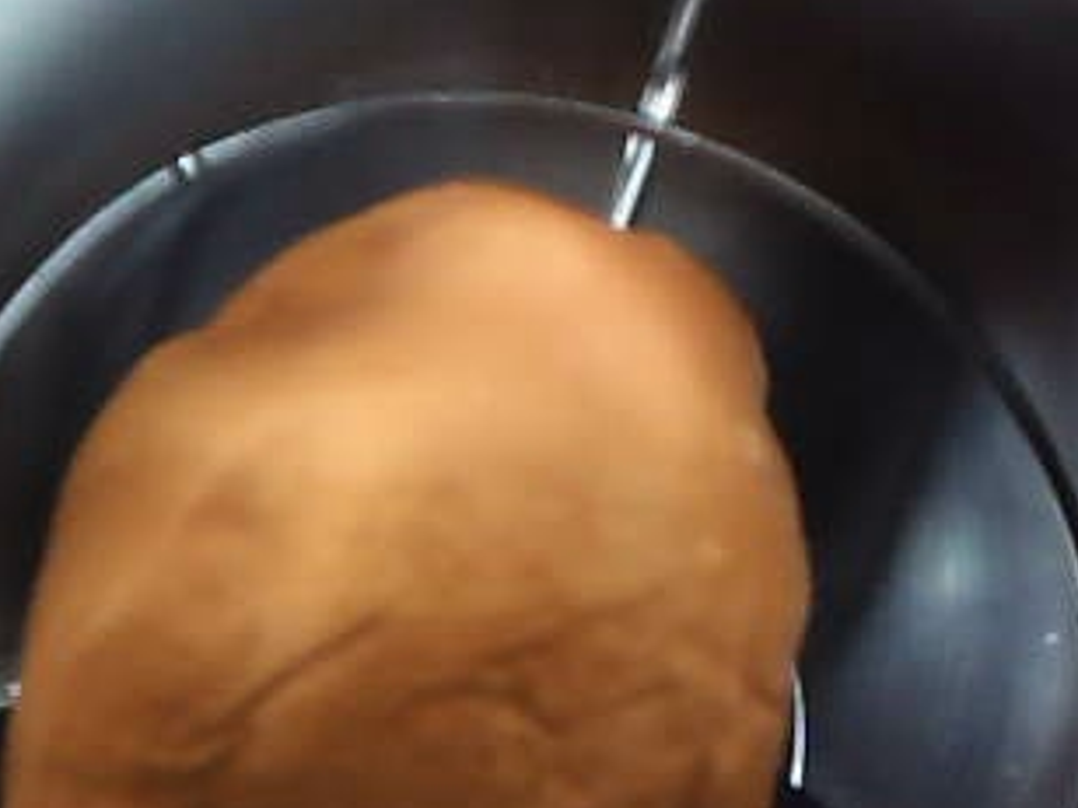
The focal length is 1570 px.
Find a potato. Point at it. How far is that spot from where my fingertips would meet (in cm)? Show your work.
Where the fingertips would meet: at (342, 755), depth ~ 12.3 cm
Potato: at (411, 736), depth ~ 8.6 cm
Ahead = object depth - fingertip depth = 8.6 - 12.3 = -3.7 cm
Right of the fingertips ~ 0.3 cm
Down from the fingertips ~ -1.0 cm
Straight-line distance = sqrt(ahead**2 + right**2 + down**2) = sqrt((-3.7)**2 + 0.3**2 + (-1.0)**2) = 3.8 cm
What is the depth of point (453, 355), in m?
0.090
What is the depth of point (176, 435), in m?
0.093
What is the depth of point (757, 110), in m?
0.123
